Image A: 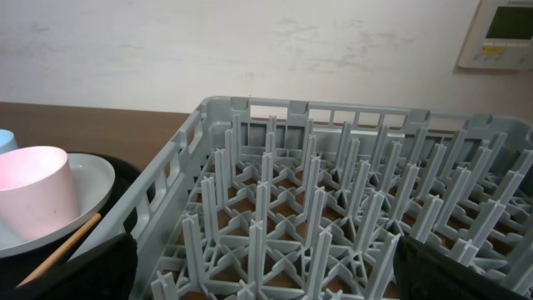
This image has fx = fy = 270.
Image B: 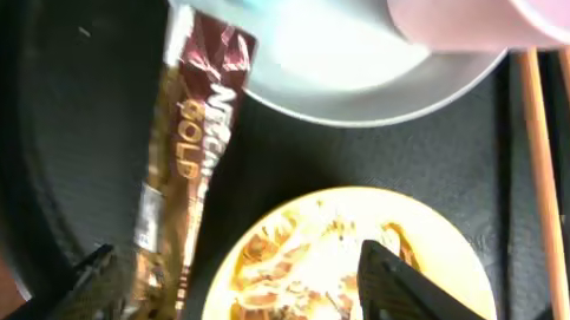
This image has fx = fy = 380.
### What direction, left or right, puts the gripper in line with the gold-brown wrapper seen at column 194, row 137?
left

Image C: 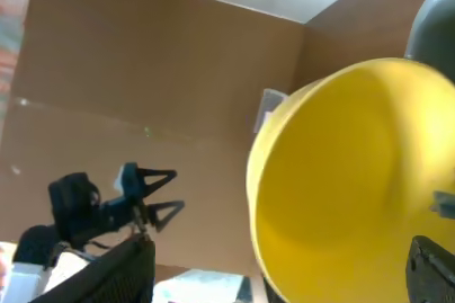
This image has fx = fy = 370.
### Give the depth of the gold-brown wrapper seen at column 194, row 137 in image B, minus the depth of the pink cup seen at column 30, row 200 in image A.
-0.113 m

